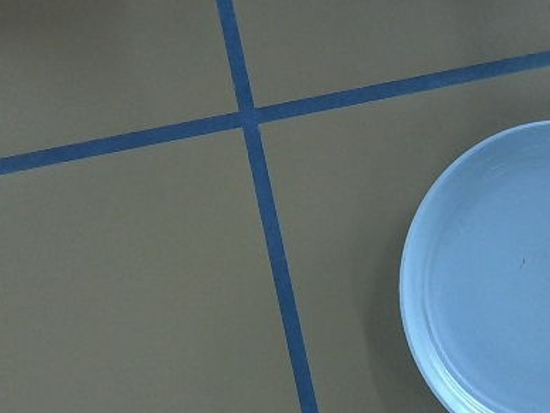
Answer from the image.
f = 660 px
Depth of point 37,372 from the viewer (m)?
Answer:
0.392 metres
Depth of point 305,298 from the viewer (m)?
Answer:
0.395 metres
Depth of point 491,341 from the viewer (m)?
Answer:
0.388 metres
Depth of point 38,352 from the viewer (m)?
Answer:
0.393 metres
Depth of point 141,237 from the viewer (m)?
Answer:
0.400 metres
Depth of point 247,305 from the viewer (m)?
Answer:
0.395 metres
